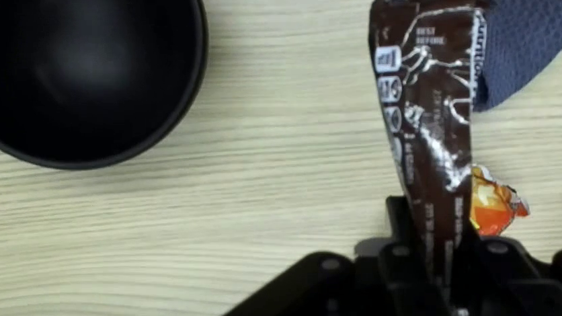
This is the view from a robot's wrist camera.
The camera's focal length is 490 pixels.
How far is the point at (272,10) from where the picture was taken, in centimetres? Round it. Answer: 29 centimetres
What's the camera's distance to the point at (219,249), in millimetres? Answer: 300 millimetres
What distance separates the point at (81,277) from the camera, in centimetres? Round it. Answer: 31 centimetres
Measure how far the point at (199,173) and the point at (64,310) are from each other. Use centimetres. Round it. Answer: 12 centimetres
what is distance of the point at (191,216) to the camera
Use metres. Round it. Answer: 0.30 metres
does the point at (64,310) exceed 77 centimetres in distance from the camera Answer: no
